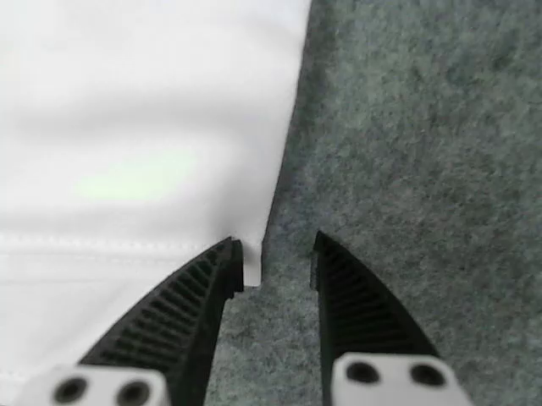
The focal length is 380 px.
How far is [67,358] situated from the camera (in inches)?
5.31

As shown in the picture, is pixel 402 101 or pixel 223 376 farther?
pixel 223 376

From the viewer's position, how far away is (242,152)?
115 millimetres

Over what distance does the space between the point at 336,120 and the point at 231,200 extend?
40mm

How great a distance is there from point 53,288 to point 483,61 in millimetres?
150

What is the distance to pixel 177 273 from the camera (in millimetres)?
106

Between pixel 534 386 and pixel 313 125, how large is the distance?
0.454 ft

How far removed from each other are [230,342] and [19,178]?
8.7cm

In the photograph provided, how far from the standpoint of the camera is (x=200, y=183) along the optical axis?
117 mm

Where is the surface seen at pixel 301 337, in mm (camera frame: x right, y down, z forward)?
(13, 50, 138)

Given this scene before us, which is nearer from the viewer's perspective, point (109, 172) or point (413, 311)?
point (109, 172)

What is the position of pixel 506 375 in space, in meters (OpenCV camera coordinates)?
(0.093, 0.068, 0.148)

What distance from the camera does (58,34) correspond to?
0.105 meters

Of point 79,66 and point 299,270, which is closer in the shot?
point 79,66

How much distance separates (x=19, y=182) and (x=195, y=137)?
2.16 inches

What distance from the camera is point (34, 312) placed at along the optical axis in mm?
129

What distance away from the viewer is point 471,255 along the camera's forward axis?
0.131 m

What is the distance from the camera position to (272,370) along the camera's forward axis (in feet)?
0.464

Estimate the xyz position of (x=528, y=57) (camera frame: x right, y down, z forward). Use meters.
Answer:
(0.075, -0.041, 0.110)

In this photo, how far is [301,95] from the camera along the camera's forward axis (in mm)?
111

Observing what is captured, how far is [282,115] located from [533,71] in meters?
0.074
